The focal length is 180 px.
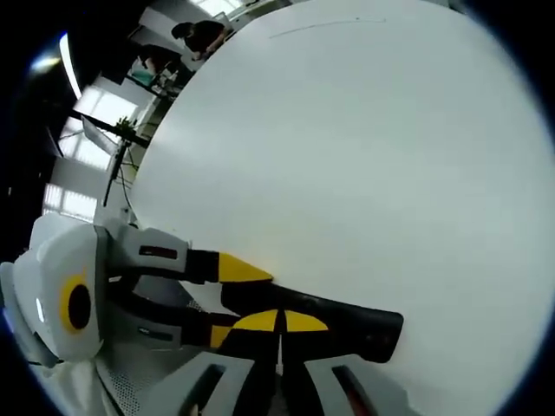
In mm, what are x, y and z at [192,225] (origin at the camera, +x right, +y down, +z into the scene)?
(-120, 5, 234)

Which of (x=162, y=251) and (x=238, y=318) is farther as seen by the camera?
(x=238, y=318)

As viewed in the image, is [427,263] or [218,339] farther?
[218,339]

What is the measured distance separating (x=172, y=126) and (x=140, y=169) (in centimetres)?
23.4

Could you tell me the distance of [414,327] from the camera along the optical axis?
0.287 feet

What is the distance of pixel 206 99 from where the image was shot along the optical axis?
33.2cm

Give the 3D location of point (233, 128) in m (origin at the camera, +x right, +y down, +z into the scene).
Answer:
(-0.066, -0.135, 0.234)

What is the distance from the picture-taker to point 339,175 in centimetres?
14.2

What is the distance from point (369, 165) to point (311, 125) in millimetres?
76

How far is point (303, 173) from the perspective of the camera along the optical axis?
6.31 inches

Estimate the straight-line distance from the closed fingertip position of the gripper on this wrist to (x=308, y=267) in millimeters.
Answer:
26

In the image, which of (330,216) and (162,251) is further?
(330,216)

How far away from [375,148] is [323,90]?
105 mm

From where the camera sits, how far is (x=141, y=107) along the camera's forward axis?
1730mm

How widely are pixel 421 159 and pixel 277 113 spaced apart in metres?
0.168

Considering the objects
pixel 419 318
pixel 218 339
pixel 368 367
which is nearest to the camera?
pixel 368 367

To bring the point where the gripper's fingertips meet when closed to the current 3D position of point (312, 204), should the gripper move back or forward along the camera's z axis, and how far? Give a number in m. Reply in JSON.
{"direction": "forward", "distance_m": 0.022}

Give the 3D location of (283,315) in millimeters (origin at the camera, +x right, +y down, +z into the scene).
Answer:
(2, 58, 104)

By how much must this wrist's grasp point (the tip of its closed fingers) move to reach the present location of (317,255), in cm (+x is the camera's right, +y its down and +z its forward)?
(1.9, -3.0, 1.1)

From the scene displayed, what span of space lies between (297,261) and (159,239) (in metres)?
0.107

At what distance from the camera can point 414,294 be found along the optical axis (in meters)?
0.095

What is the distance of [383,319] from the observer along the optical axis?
0.312ft

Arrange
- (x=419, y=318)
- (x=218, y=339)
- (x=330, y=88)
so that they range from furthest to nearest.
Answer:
(x=330, y=88) > (x=218, y=339) > (x=419, y=318)

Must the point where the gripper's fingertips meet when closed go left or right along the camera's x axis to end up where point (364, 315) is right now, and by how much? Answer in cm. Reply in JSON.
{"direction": "right", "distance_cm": 4.6}

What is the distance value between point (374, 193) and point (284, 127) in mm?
122

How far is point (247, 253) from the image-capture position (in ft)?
0.570

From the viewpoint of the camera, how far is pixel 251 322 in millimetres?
85
